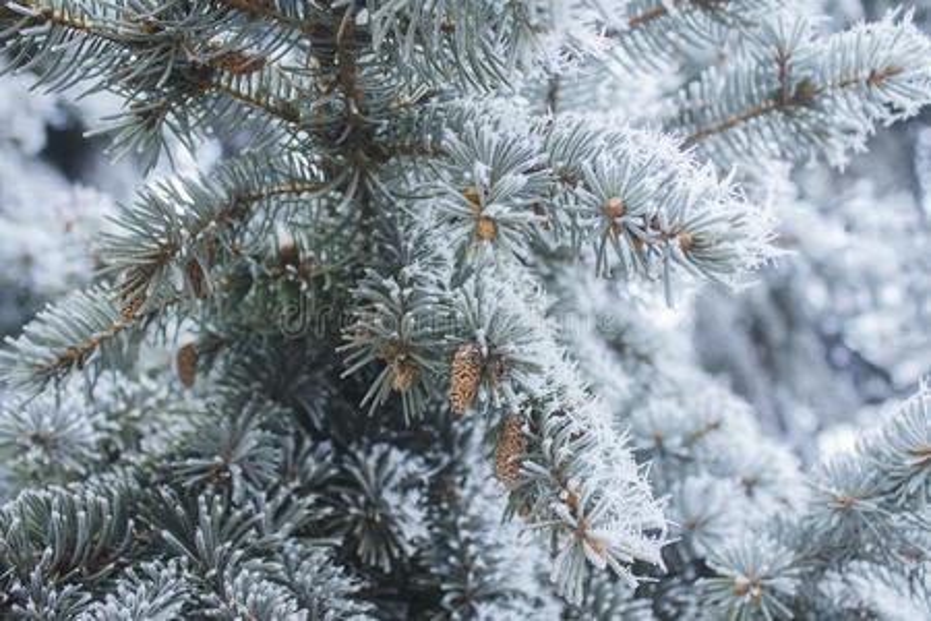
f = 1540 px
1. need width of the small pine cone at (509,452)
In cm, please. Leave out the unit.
1.3
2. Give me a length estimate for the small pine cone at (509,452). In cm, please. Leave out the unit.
3.0
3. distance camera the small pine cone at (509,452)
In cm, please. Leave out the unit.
63.4
